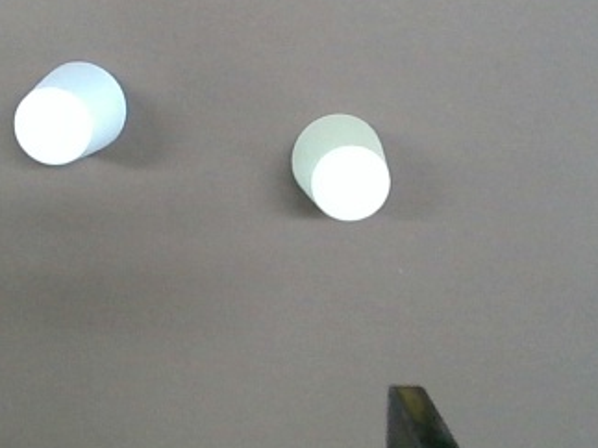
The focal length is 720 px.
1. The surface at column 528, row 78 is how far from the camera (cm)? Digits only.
59.9
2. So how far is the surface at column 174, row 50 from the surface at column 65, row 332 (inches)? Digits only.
10.6
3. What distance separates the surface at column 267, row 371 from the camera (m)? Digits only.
0.660
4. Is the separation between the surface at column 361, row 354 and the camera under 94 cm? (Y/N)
Y.
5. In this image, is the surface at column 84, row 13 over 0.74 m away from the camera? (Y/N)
N.
